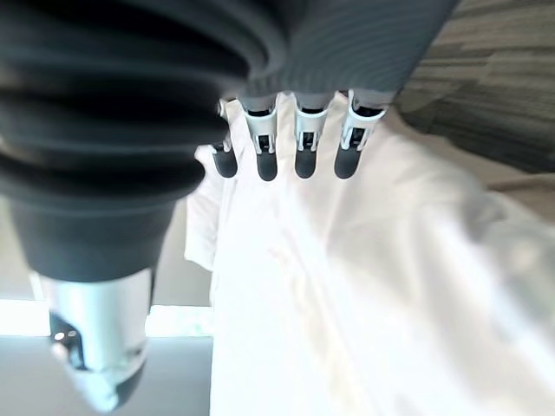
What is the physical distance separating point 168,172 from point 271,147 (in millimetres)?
113

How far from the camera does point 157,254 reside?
0.264 ft

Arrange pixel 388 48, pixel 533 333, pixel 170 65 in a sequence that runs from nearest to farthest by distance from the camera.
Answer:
1. pixel 170 65
2. pixel 388 48
3. pixel 533 333

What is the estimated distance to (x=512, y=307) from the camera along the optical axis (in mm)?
162

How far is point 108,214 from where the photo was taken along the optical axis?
0.06 m

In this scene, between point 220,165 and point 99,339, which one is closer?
point 99,339

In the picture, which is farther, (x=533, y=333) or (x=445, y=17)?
(x=533, y=333)

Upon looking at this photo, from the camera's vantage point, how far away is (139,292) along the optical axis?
8.2 centimetres

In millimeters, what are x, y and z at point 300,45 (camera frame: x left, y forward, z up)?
(-9, 67, 43)

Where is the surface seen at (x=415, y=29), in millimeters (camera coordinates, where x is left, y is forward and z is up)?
(-37, 67, 48)

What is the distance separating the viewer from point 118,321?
0.08 meters

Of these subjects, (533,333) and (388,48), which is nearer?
(388,48)

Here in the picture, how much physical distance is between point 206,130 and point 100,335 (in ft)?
0.22

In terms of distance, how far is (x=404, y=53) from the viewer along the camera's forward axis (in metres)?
0.08

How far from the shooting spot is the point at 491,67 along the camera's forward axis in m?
0.70

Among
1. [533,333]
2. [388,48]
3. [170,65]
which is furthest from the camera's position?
[533,333]

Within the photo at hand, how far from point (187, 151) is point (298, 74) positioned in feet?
0.13

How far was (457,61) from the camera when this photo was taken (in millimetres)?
789

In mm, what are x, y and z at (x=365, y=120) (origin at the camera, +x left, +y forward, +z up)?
(-48, 132, 48)

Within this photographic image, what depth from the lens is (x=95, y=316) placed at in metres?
0.08

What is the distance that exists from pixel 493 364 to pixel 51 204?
227mm

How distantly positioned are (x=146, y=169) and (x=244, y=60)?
34 mm

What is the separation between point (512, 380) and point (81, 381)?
0.21 meters
